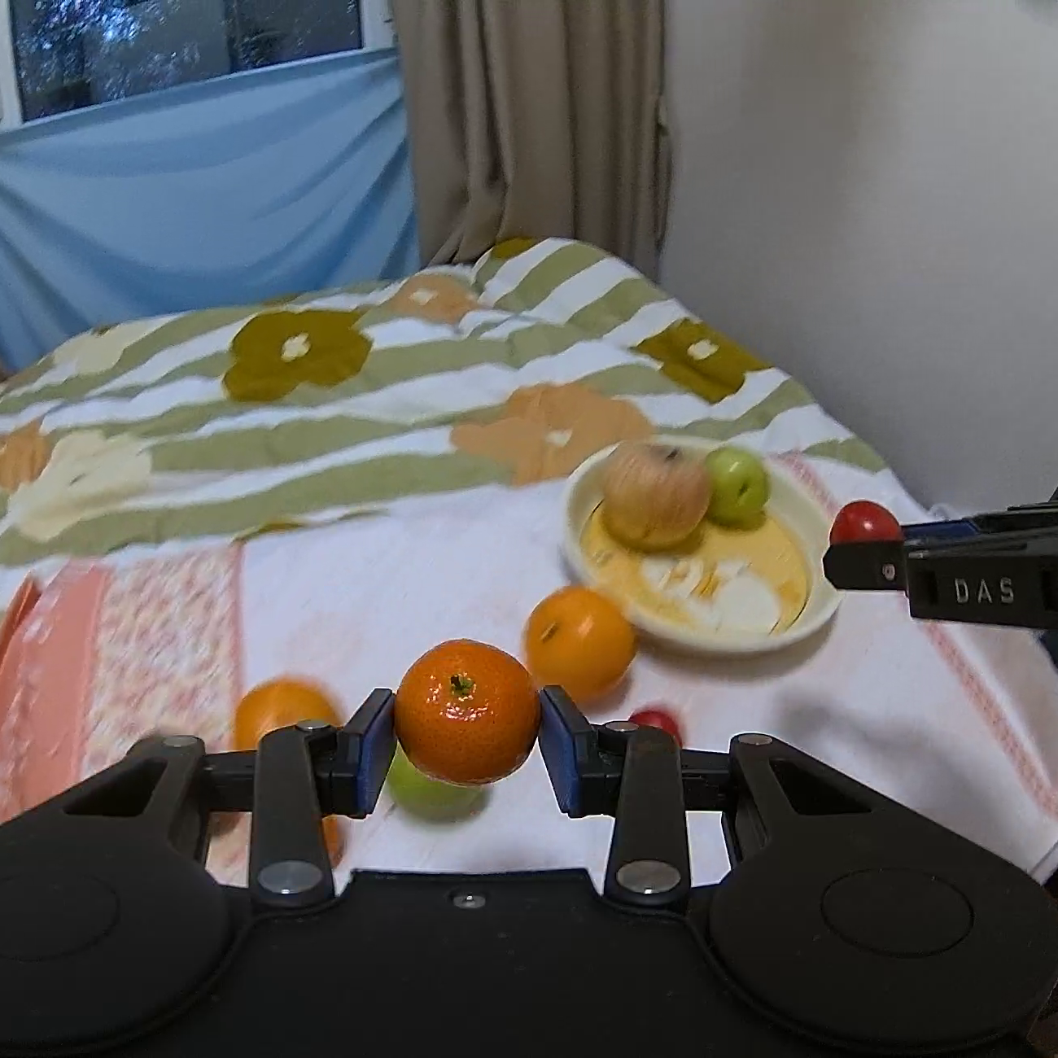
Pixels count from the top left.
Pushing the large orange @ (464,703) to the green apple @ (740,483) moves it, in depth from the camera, farther
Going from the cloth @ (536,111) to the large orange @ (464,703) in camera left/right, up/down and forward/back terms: 14.3 cm to the left, 99.7 cm down and 89.2 cm back.
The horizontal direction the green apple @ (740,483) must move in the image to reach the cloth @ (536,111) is left.
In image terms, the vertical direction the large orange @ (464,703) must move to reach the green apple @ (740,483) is up.
